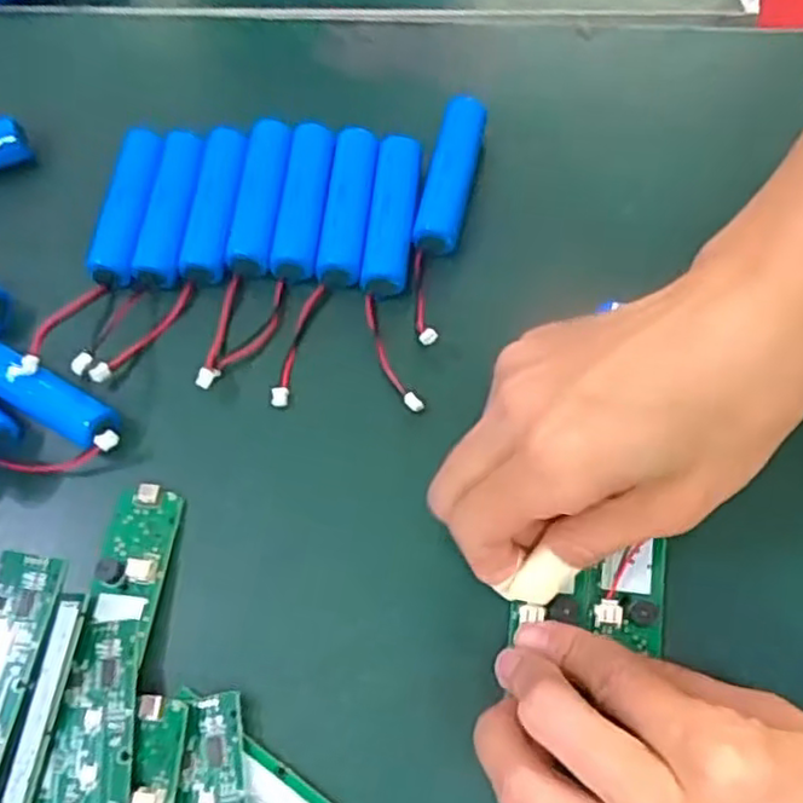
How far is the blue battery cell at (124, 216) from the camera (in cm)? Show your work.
Opposite edges: (144, 128), (104, 283)
Real size ≈ 6.8 cm
Size in pixels = √((144 - 104)² + (283 - 128)²) = 160 px
Focal length ≈ 800 px
Distance = focal length · real size / size in pixels = 800 · 6.8 / 160 = 34.0 cm
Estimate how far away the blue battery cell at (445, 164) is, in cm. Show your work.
Opposite edges: (472, 96), (432, 250)
Real size ≈ 6.7 cm
Size in pixels = √((472 - 432)² + (250 - 96)²) = 159 px
Distance = focal length · real size / size in pixels = 800 · 6.7 / 159 = 33.7 cm
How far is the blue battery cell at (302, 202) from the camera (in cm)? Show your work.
Opposite edges: (315, 123), (289, 281)
Real size ≈ 6.8 cm
Size in pixels = √((315 - 289)² + (281 - 123)²) = 160 px
Distance = focal length · real size / size in pixels = 800 · 6.8 / 160 = 34.0 cm
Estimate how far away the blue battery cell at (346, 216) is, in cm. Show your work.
Opposite edges: (360, 128), (334, 285)
Real size ≈ 6.7 cm
Size in pixels = √((360 - 334)² + (285 - 128)²) = 159 px
Distance = focal length · real size / size in pixels = 800 · 6.7 / 159 = 33.7 cm
